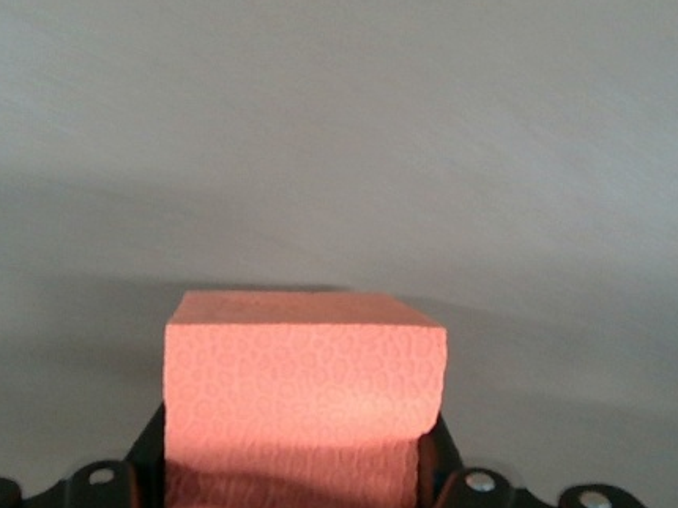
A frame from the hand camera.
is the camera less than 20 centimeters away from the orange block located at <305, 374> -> Yes
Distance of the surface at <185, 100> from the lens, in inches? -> 7.8 inches from the camera.
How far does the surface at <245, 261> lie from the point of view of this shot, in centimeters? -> 20.5 centimeters from the camera.
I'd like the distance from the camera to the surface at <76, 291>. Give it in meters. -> About 0.204 meters.
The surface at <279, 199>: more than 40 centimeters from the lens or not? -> No
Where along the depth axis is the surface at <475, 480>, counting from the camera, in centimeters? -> I'd estimate 11.8 centimeters.
